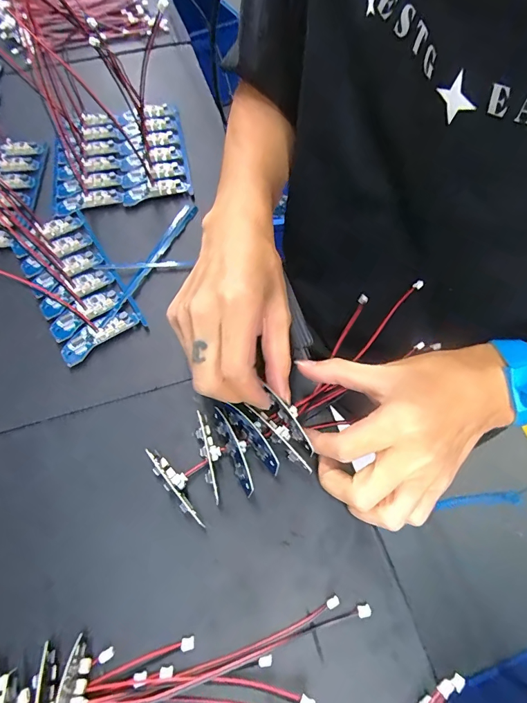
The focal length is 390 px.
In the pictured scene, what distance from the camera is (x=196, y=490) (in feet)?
0.888

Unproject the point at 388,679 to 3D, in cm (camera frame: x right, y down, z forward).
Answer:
(7.2, 19.0, 22.5)

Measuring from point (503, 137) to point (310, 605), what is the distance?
281mm

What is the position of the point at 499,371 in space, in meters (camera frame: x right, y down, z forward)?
(0.150, 0.013, 0.247)

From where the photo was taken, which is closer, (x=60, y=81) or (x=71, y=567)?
(x=71, y=567)

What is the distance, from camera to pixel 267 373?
263 millimetres

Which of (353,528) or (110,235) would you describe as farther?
(110,235)

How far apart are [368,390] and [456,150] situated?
5.95 inches

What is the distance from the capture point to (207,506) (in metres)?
0.267

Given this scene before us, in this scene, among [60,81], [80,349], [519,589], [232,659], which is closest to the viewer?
[232,659]

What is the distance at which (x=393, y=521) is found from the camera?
0.748 feet

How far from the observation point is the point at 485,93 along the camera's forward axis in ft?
0.598

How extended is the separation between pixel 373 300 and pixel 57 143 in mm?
377

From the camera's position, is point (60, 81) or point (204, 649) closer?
point (204, 649)

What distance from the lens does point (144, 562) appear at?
0.834 ft

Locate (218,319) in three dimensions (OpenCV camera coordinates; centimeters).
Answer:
(-2.7, -1.9, 23.1)

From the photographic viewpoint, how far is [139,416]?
294 millimetres

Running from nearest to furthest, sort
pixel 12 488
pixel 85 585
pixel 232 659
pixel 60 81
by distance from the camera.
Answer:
pixel 232 659, pixel 85 585, pixel 12 488, pixel 60 81

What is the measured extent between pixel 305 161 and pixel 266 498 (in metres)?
0.268

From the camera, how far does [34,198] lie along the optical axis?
1.281 feet

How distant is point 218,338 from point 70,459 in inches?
5.96

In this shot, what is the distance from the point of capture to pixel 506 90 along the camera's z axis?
17.5cm

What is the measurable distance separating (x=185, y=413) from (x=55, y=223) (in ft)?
0.775
